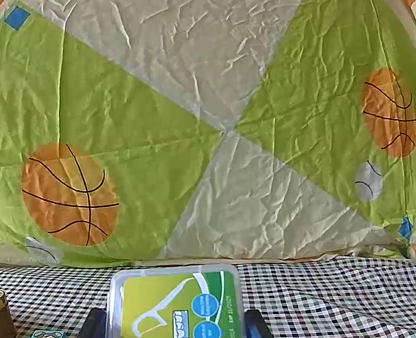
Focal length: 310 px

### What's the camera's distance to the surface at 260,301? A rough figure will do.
Approximately 35 centimetres.

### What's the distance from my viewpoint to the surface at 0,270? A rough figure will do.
Approximately 43 centimetres.

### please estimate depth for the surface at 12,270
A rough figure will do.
Approximately 43 centimetres.

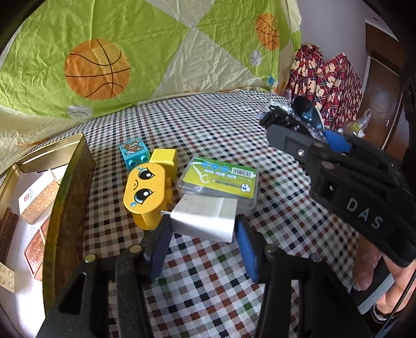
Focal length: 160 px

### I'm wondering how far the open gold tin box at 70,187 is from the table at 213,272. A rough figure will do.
Approximately 16 centimetres.

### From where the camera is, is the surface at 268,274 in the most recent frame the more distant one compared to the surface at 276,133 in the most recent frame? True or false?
False.

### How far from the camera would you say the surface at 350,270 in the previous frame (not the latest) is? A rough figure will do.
Approximately 42 centimetres.

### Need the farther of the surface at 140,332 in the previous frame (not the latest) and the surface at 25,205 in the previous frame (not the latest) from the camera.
The surface at 25,205 in the previous frame (not the latest).

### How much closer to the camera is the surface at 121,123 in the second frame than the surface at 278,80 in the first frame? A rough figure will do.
16 centimetres.

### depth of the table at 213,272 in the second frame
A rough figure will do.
Approximately 12 centimetres.

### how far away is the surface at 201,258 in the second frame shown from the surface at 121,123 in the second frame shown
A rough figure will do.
Approximately 30 centimetres.

